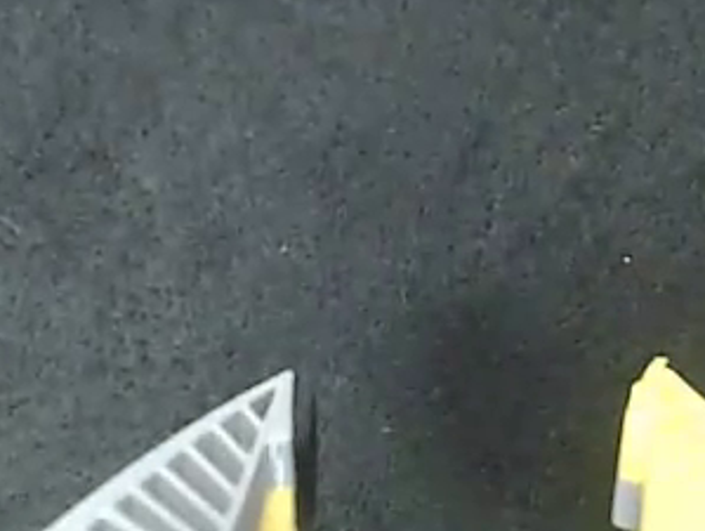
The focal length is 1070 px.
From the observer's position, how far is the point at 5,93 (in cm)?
14.5

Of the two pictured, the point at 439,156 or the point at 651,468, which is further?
the point at 439,156

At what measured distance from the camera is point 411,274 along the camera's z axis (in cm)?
14.9

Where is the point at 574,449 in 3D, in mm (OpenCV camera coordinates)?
(32, 26, 153)

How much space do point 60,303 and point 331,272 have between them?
3.8 centimetres

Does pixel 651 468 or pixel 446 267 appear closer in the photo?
pixel 651 468

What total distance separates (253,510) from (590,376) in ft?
0.20

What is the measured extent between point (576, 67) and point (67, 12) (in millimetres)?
69

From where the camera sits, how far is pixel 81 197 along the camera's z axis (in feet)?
0.48

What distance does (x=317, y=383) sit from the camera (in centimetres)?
15.1

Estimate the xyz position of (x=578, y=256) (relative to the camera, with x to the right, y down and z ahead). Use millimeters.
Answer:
(32, -1, 149)

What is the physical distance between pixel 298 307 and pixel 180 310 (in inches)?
0.65

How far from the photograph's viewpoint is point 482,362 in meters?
0.15

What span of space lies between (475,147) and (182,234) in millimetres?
42

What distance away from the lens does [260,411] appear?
0.404ft

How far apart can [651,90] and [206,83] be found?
0.199ft

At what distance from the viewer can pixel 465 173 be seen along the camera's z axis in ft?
0.48

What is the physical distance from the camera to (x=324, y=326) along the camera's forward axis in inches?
5.91

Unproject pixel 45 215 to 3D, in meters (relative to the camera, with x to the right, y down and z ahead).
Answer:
(-0.042, -0.007, 0.148)

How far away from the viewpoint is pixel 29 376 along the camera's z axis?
151 mm
